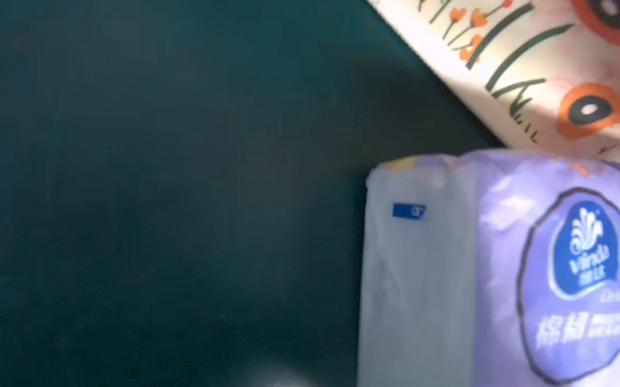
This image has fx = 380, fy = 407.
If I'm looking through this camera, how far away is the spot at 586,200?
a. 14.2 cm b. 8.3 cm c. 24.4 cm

b.

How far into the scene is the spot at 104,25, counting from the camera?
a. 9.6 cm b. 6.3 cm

a.

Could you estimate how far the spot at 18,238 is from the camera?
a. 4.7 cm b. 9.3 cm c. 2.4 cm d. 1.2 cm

b.

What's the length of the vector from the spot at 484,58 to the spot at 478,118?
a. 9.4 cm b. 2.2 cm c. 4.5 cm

b.

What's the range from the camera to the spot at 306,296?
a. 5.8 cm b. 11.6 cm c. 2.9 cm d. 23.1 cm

b.

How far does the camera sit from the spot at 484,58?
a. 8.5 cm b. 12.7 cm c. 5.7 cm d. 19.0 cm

b.

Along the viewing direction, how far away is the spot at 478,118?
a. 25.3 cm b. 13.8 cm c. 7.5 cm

b.

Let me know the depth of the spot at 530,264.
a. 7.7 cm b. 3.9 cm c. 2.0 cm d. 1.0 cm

a.

